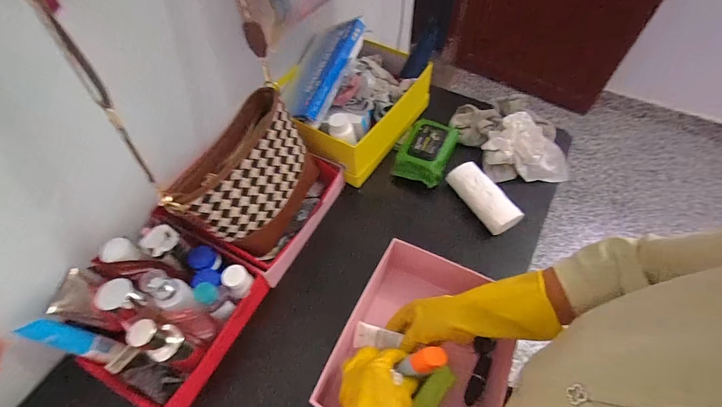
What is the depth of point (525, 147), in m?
0.686
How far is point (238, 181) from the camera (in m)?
0.511
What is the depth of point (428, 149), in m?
0.700
